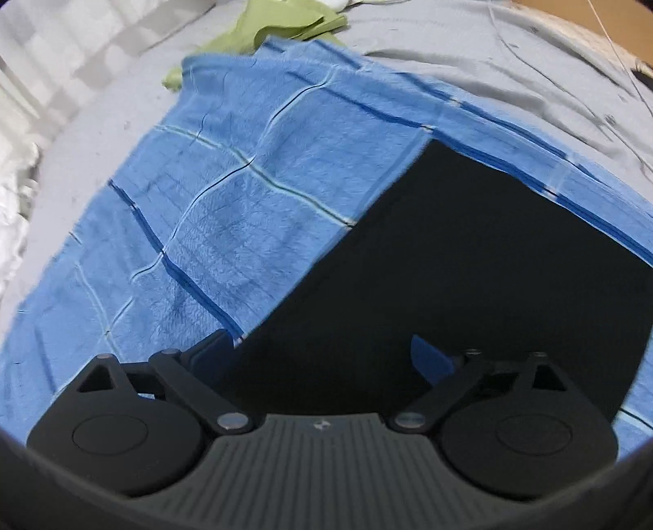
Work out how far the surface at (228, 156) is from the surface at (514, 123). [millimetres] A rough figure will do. 226
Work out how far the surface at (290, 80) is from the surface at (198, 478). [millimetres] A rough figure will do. 280
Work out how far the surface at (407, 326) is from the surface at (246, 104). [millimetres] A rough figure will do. 227
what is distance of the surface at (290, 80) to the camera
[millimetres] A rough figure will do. 238
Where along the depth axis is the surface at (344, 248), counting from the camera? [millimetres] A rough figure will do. 181
